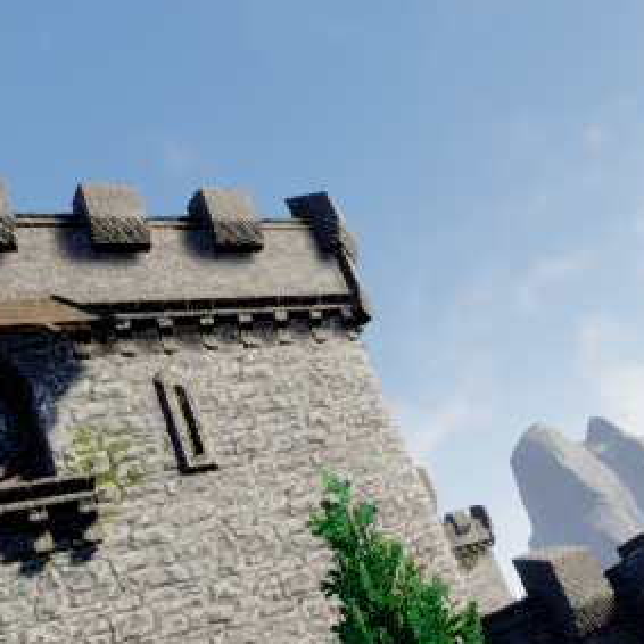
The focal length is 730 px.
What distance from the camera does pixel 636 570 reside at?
1582 centimetres

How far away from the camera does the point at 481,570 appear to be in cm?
5439

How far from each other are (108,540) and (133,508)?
86cm

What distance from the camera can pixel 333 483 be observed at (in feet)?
25.1

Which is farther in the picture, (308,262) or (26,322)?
(308,262)

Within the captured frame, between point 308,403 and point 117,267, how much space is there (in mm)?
5591

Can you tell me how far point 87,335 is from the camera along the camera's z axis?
1656 cm

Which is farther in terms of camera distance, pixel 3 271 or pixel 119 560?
pixel 3 271

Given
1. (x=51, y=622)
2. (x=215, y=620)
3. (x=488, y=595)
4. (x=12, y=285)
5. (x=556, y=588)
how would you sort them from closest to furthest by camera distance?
1. (x=51, y=622)
2. (x=215, y=620)
3. (x=556, y=588)
4. (x=12, y=285)
5. (x=488, y=595)

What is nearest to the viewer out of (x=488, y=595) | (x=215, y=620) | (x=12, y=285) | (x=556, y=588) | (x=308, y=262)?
(x=215, y=620)

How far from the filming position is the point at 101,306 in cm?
1752

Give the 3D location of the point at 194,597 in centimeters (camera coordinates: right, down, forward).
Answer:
(-256, 557, 1415)

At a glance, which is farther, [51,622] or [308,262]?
[308,262]

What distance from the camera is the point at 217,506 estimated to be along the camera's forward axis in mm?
15620

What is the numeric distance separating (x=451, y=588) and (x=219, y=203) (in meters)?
11.6

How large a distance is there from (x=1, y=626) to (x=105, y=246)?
913 cm

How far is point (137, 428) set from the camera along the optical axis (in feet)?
53.2

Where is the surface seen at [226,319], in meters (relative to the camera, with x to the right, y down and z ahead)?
(-2.35, 0.08, 18.88)

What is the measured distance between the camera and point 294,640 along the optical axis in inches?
559

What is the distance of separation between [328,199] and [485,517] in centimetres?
4188

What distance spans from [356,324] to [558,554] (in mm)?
8562

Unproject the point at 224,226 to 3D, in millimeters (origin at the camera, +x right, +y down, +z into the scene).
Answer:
(-2464, -2296, 19921)

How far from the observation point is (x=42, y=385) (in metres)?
16.1
